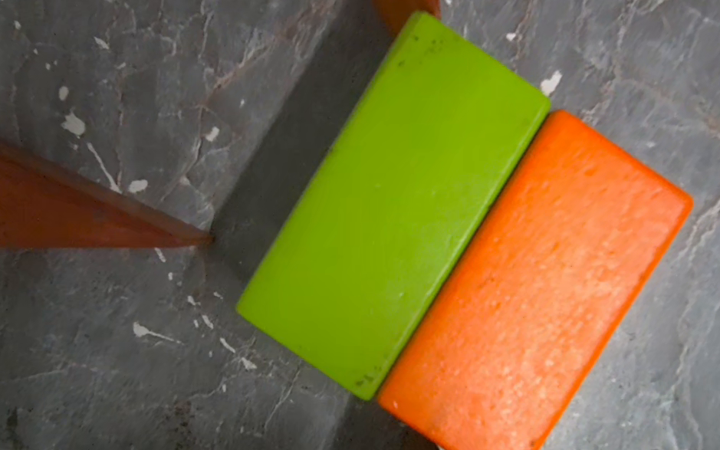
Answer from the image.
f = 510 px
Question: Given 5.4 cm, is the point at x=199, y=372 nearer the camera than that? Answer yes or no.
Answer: No.

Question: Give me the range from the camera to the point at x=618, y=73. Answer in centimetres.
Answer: 12.4

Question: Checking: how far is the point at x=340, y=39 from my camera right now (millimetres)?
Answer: 119

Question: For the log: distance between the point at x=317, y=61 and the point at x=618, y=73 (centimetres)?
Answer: 6.8

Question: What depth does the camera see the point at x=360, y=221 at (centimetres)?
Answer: 8.9

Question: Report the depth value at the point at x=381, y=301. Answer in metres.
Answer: 0.090

